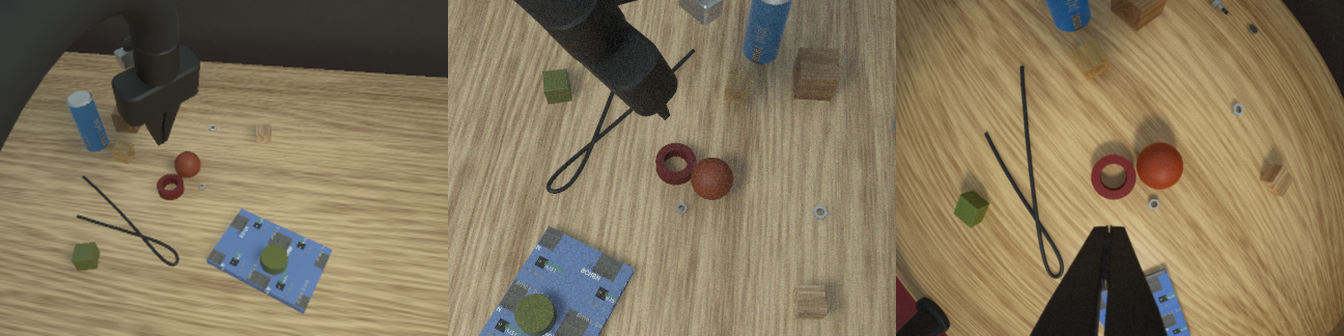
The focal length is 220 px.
Prompt: Estimate the true distance between the cube seen at (1090, 59) and the ball seen at (1159, 166).
[1] 5.7 in [2] 3.2 in [3] 10.1 in
Response: [1] 5.7 in

Prompt: Judge whether the point at (1209, 19) lies more than 20 in away from the camera.
[1] No [2] Yes
Response: [1] No

Prompt: Quick sanity check: the nut seen at (1154, 206) more than 6.9 in out from the camera?
[1] No [2] Yes
Response: [2] Yes

Prompt: Guess how far the block seen at (971, 208) is from the lens.
[1] 9.4 in [2] 6.4 in [3] 4.3 in [4] 2.9 in
Response: [1] 9.4 in

Prompt: Find the distance between the ball seen at (1159, 166) and the camera.
[1] 4.4 in [2] 8.9 in
Response: [2] 8.9 in

Prompt: Estimate depth: the cube seen at (1090, 59).
[1] 9.2 in [2] 0.9 in [3] 4.3 in [4] 2.0 in
Response: [1] 9.2 in

Prompt: In three-dimensional space, how far apart are the point at (1282, 59) and the point at (967, 171)?
[1] 21.2 in [2] 37.7 in
Response: [1] 21.2 in

Prompt: From the viewpoint of this shot, is the point at (1048, 237) under 6 in away?
[1] Yes [2] No
Response: [2] No

